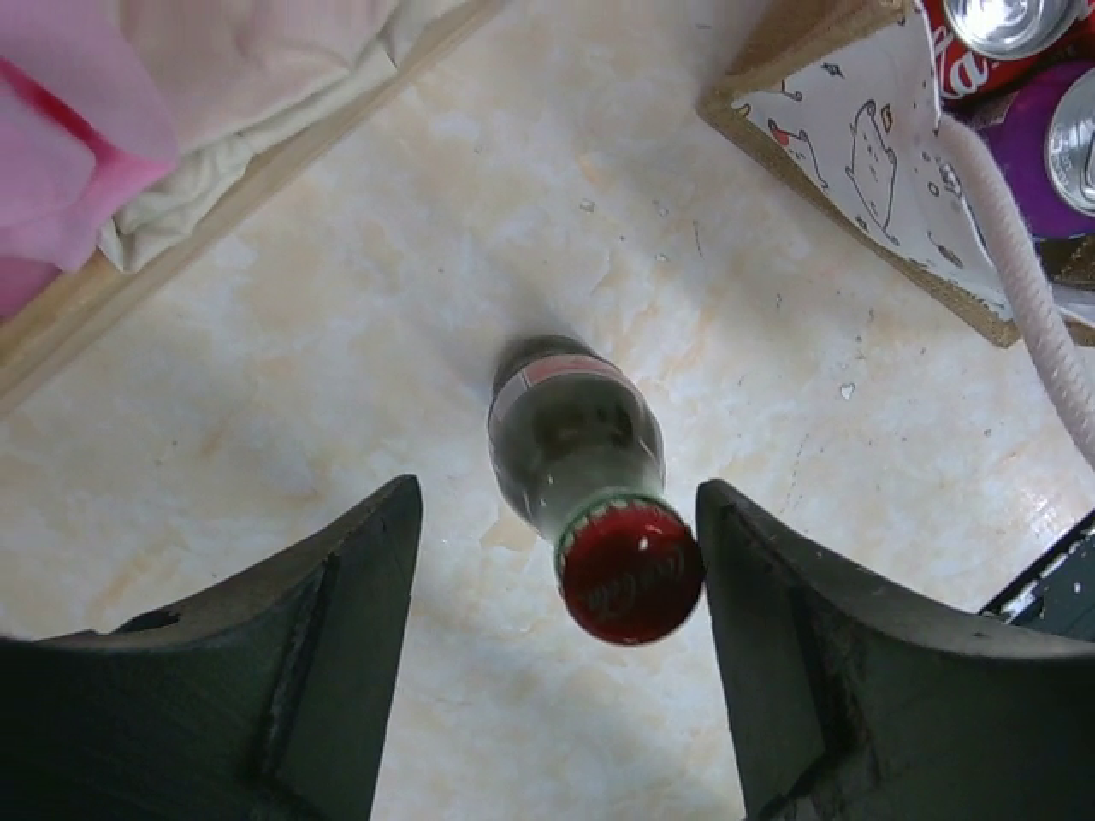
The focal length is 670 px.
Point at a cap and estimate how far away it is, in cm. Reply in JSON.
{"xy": [628, 565], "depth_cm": 12.2}
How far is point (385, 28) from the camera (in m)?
0.26
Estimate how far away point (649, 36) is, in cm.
33.4
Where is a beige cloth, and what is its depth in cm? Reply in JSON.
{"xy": [248, 72], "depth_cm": 25.4}
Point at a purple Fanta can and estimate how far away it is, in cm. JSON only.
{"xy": [1035, 129], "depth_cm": 24.0}
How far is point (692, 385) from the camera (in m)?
0.37
